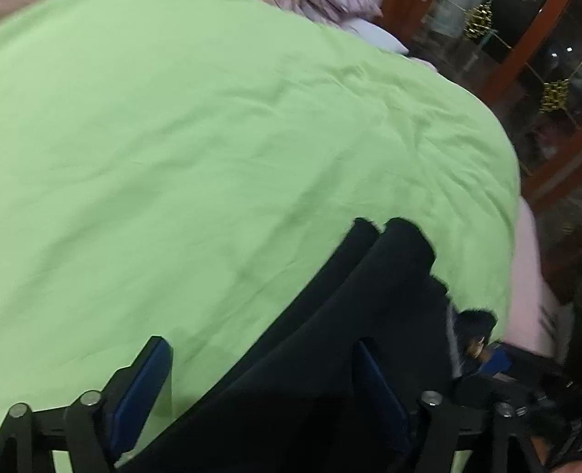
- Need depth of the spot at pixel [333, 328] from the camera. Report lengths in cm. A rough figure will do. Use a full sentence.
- From the viewpoint of this photo, the spot at pixel [333, 328] is 12 cm away.
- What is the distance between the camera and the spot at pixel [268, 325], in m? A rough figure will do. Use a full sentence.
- Along the camera's viewing axis, the spot at pixel [268, 325] is 0.13 m out.
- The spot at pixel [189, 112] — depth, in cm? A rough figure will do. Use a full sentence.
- The camera sees the spot at pixel [189, 112] at a depth of 18 cm.
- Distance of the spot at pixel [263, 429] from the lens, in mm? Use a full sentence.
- The spot at pixel [263, 429] sits 98 mm from the camera.
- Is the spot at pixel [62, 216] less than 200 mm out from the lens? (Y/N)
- Y
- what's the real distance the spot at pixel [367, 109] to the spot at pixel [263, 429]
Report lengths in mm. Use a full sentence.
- The vector from the spot at pixel [367, 109] to the spot at pixel [263, 429] has a length of 268 mm.
